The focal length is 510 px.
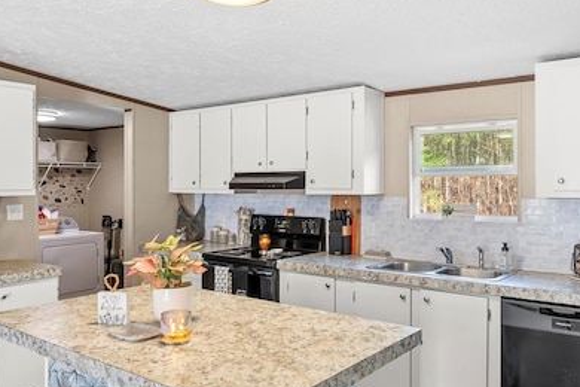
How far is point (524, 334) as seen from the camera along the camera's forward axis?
107 inches

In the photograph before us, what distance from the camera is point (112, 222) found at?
276 inches

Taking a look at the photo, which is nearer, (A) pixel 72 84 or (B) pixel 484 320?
(B) pixel 484 320

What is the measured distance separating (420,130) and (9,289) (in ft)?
10.1

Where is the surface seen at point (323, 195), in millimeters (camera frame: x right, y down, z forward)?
(285, 17, 4272)

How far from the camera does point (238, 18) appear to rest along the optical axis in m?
2.71

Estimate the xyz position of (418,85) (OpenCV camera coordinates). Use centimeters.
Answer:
(95, -80, 371)

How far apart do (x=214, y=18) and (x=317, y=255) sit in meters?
2.08

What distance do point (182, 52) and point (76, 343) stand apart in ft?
6.91

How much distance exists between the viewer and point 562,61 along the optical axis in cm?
285

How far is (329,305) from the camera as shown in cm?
350

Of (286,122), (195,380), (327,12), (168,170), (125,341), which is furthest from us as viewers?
(168,170)

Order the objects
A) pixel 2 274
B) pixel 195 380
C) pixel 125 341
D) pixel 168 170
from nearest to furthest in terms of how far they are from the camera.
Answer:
pixel 195 380 < pixel 125 341 < pixel 2 274 < pixel 168 170

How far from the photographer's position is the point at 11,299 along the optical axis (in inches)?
131

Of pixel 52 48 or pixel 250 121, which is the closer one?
pixel 52 48

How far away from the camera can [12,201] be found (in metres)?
3.93

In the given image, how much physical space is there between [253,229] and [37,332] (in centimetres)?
283

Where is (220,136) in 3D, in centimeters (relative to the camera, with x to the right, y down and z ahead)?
(-63, -52, 462)

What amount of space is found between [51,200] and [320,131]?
466 cm

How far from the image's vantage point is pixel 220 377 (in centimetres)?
150

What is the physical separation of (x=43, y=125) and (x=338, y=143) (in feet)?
15.9

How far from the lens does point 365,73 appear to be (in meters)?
3.49

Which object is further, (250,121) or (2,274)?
(250,121)
